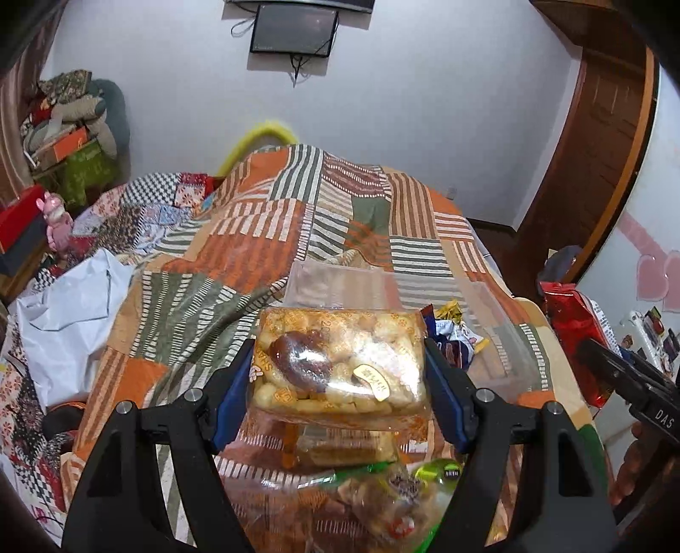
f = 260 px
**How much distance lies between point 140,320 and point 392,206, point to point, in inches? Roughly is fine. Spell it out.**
twenty-three inches

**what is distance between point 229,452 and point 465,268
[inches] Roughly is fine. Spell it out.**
twenty inches

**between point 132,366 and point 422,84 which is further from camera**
point 422,84

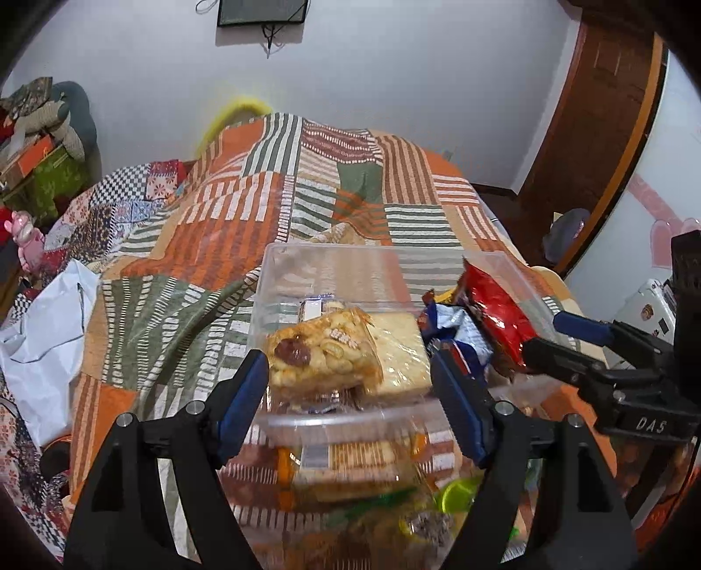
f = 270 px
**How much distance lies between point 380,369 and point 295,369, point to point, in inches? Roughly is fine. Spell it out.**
two inches

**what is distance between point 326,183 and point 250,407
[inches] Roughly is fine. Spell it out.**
seventeen inches

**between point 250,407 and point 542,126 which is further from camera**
point 542,126

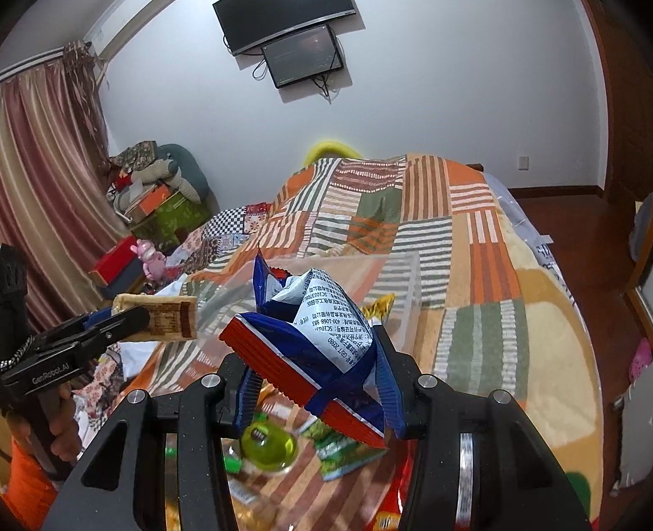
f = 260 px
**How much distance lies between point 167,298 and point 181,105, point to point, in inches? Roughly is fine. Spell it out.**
seventy inches

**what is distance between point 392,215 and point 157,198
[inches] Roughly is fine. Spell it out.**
fifty-eight inches

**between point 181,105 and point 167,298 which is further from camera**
point 181,105

